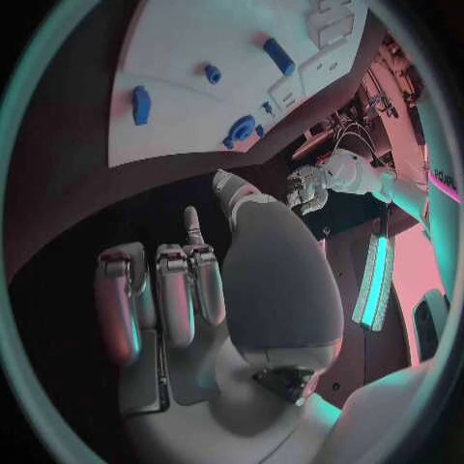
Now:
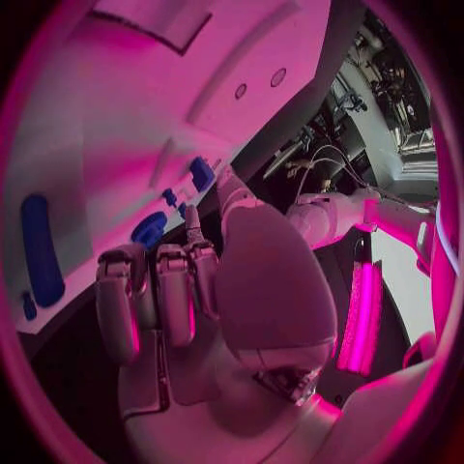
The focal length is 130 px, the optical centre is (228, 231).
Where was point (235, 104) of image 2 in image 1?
[313, 72]
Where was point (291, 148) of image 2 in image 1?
[322, 134]
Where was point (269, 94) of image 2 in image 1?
[326, 73]
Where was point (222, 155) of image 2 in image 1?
[294, 100]
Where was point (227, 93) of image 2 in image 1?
[314, 66]
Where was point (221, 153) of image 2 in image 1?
[295, 98]
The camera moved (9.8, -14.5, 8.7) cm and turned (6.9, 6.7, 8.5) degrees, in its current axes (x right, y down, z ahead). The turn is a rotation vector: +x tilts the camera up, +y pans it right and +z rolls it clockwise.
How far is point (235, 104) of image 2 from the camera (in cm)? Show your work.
In image 1: (313, 72)
Lens distortion: too large to triangulate
Estimated depth ~ 9.7 cm
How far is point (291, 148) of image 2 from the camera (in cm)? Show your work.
In image 1: (322, 134)
Lens distortion: too large to triangulate
Estimated depth ~ 125.6 cm
